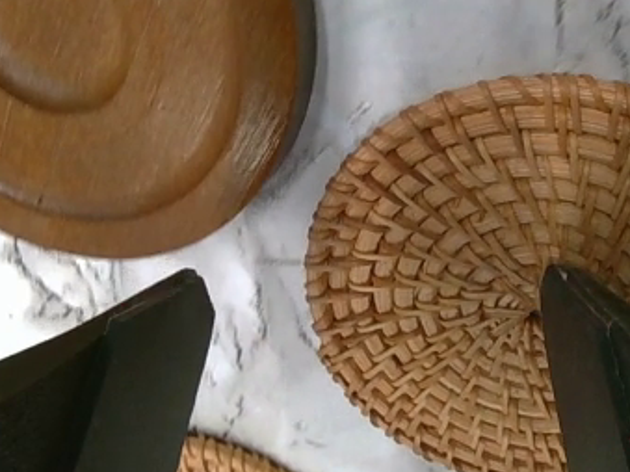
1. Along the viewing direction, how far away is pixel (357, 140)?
Around 15.0 cm.
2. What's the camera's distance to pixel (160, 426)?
Close to 12.4 cm.
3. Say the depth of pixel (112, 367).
It's 10.5 cm away.
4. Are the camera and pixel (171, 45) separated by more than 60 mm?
Yep
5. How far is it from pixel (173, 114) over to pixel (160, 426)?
Somewhere around 6.1 cm.
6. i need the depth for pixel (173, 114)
Somewhere near 15.0 cm.
